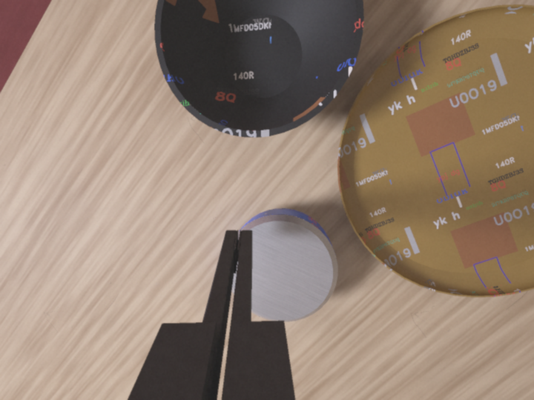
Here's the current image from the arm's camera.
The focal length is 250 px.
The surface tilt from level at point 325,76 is 53 deg.
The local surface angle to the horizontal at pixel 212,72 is 47 deg.
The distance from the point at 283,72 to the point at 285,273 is 0.152 m.
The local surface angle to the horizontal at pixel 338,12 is 55 deg.
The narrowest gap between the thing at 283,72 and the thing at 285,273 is 0.056 m.
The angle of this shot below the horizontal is 80 deg.
